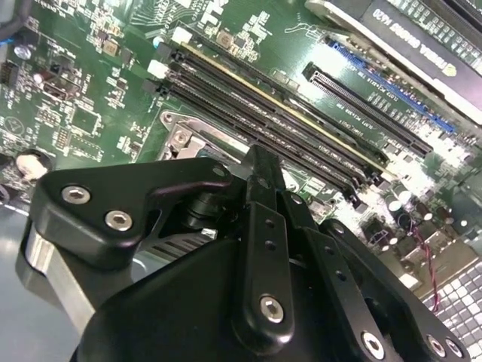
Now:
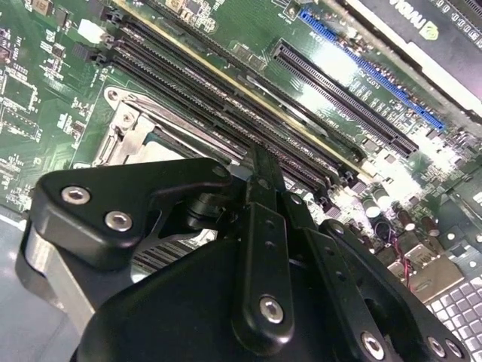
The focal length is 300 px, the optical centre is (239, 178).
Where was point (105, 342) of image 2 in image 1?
on the gripper
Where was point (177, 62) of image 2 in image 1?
[225, 88]
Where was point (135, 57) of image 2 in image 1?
[189, 86]
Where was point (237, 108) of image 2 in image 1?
[276, 124]
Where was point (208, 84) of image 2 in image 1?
[251, 104]
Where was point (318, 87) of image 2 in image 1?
[346, 102]
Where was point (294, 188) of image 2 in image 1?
[324, 189]
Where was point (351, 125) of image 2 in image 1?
[374, 132]
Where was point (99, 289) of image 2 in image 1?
on the gripper
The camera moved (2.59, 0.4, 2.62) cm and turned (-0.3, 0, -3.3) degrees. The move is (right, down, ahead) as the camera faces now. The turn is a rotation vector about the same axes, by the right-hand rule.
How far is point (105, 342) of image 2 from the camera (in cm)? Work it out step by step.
Same point in image 1: it moves with the camera, so can't triangulate
Depth ≈ 5.2 cm
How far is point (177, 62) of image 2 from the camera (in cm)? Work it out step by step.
Same point in image 1: (225, 88)
Lens distortion: small
With the camera's turn undone = (225, 88) rotated by (0.3, 0, 3.3) degrees = (230, 86)
Parallax in x = 230 - 177 = 53 px
Pixels from centre = 230 - 239 = -9 px
Depth = (focal length · move right - pixels from centre · move ahead) / parallax = (300 · 2.59 - (-9) · 2.62) / 53 = (777 - (-23.58)) / 53 = 800.58 / 53 = 15.1 cm
